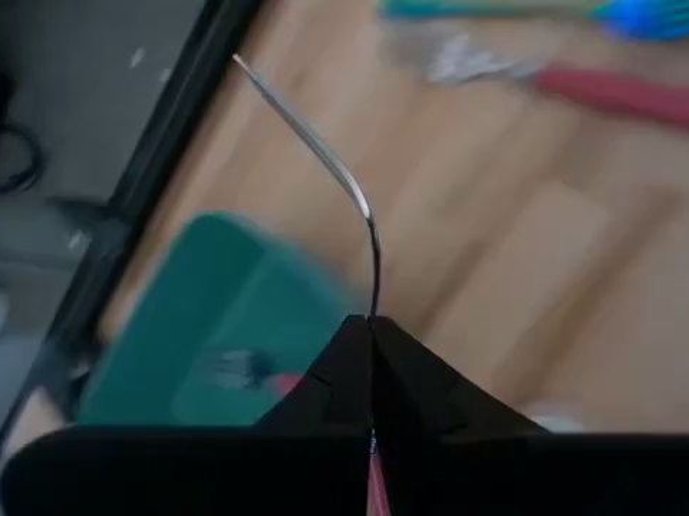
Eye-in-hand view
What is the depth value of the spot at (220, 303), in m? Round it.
Roughly 0.35 m from the viewpoint.

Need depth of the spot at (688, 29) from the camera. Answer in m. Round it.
Depth: 0.24 m.

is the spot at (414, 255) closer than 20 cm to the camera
nope

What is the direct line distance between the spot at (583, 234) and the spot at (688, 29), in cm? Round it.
Somewhere around 12 cm.

